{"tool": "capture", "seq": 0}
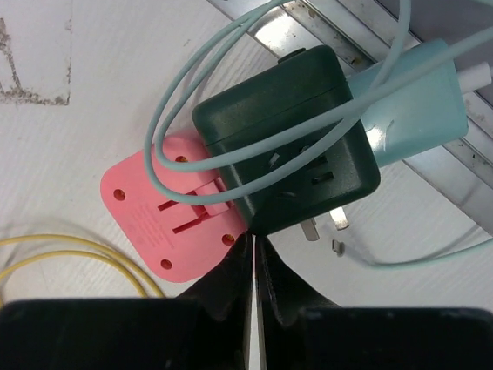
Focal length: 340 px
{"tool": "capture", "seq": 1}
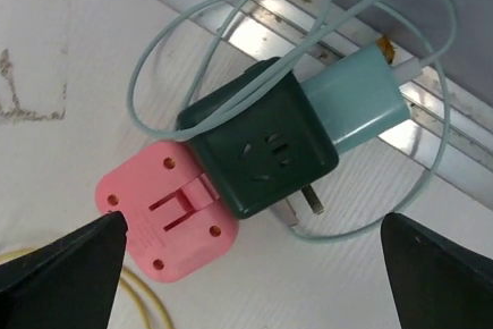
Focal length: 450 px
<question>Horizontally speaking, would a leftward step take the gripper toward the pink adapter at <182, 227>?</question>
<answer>Yes.</answer>
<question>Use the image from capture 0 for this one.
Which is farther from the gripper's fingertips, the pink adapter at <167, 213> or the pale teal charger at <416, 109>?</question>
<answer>The pale teal charger.</answer>
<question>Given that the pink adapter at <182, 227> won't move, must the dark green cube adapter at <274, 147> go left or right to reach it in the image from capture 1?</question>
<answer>Left.</answer>
